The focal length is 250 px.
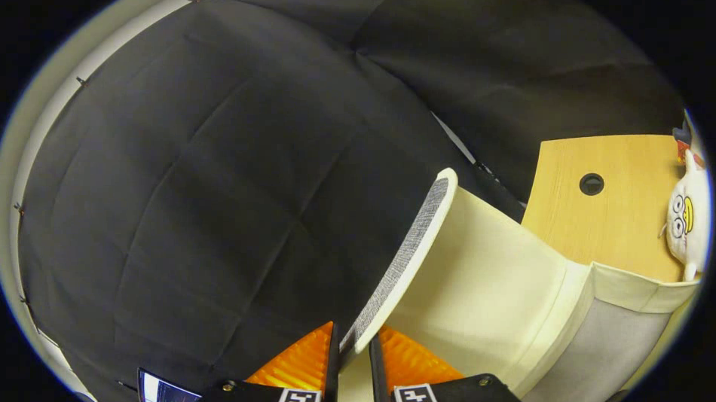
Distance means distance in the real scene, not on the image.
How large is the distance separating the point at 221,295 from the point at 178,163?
15.70 inches

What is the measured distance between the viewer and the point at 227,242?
20.98 inches

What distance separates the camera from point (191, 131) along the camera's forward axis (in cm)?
50.7

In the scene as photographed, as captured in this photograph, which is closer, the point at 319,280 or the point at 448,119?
the point at 319,280

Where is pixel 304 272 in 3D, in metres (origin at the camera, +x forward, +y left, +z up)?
(0.589, 0.135, -0.204)

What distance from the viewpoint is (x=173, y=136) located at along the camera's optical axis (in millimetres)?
488

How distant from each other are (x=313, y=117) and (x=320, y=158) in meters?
0.135

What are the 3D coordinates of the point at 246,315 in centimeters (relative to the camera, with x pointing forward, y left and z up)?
(52.6, 29.1, -33.1)

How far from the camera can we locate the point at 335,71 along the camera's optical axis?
64.4cm

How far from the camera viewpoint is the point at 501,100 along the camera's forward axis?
21.55 inches

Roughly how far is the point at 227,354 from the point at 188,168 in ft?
1.946

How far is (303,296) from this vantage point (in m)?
0.583

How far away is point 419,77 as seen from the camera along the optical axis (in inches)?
25.83

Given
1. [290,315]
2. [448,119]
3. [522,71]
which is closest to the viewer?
[522,71]

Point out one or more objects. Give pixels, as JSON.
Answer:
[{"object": "light wooden desk", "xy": [615, 216]}]

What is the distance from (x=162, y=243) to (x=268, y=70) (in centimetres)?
60.1

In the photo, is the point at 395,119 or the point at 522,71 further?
the point at 395,119

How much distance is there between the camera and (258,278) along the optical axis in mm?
551
